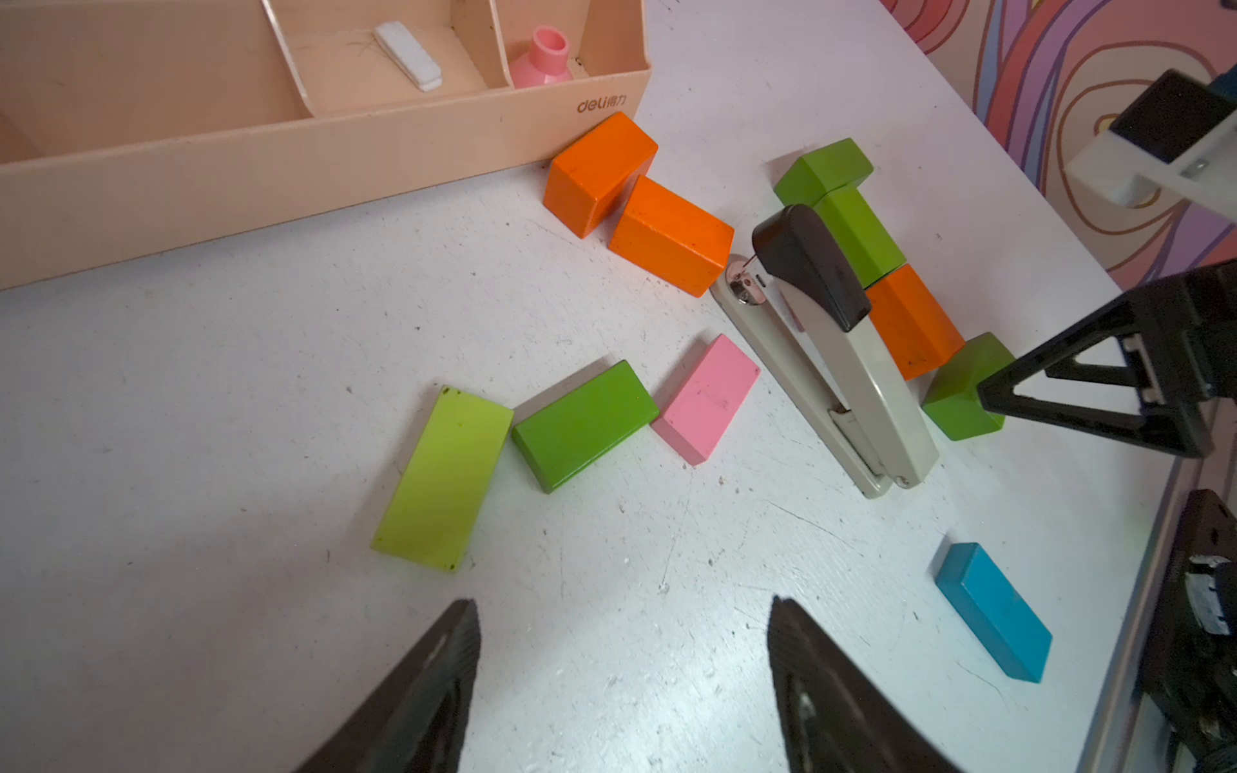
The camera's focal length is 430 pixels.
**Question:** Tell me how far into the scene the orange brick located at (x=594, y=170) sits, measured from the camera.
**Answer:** About 21.5 cm from the camera.

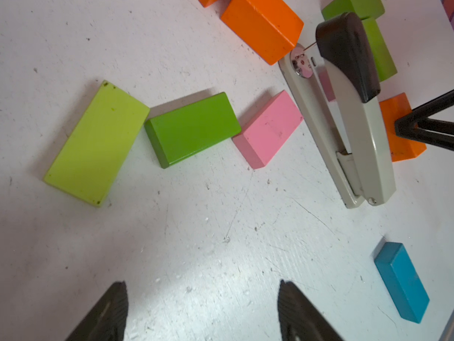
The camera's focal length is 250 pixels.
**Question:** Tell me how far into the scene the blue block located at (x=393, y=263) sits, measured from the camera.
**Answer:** About 21.9 cm from the camera.

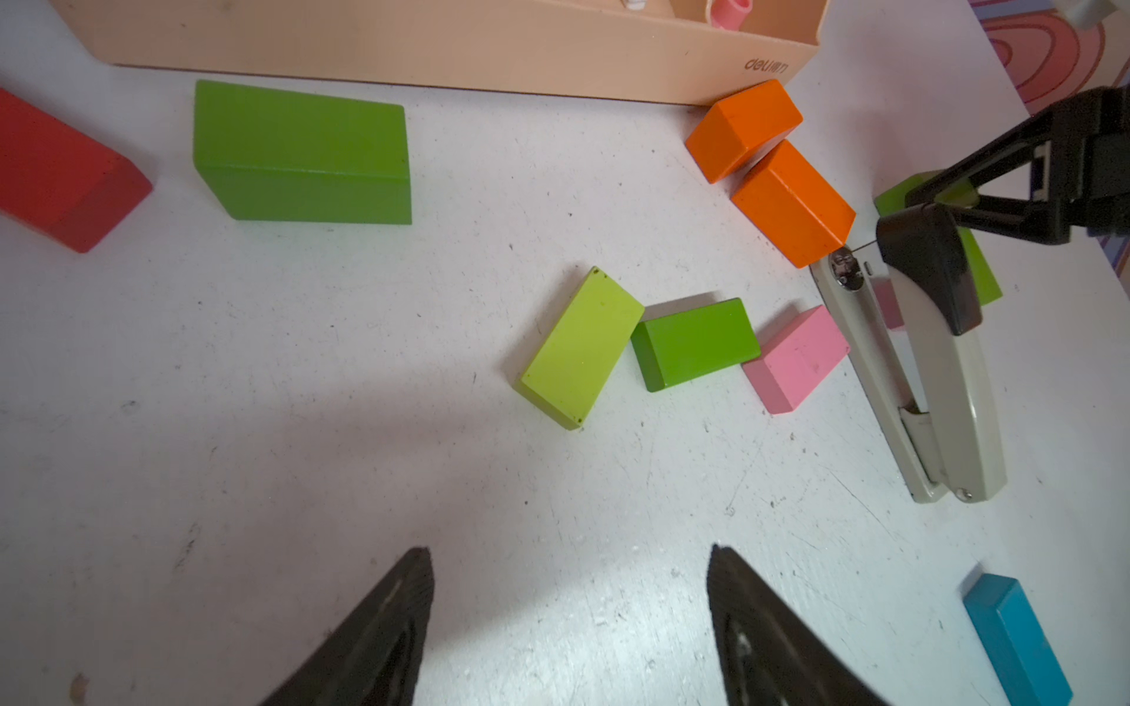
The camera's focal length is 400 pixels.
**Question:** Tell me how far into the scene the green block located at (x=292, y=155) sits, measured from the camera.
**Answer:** About 12.5 cm from the camera.

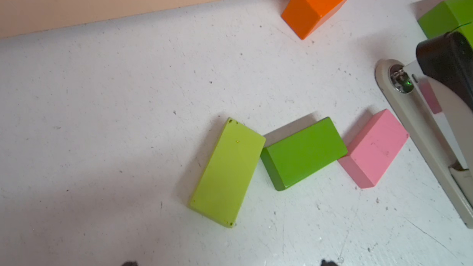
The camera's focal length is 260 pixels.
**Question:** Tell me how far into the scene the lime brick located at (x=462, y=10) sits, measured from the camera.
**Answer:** About 25.6 cm from the camera.

